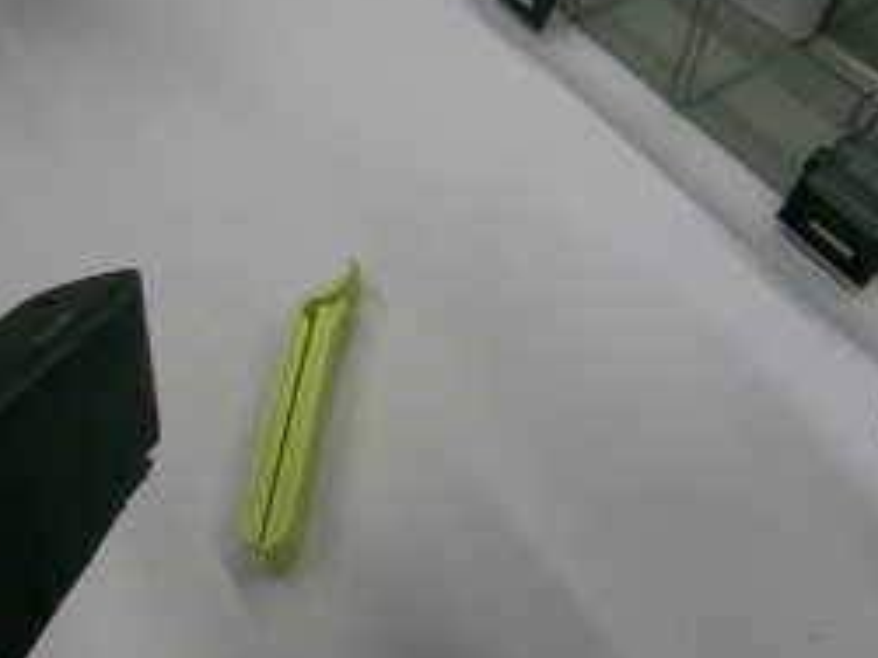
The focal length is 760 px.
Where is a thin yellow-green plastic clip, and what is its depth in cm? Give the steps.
Location: (285, 463)
Edge pixels: (262, 563), (327, 287)
Size in the image = sqrt((327 - 262)^2 + (563 - 287)^2) = 284 px
Real size ≈ 5.8 cm
Distance = focal length * real size / size in the image = 760 * 5.8 / 284 = 15.5 cm
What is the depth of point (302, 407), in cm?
15.4
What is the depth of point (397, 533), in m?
0.15
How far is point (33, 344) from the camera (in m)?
0.07
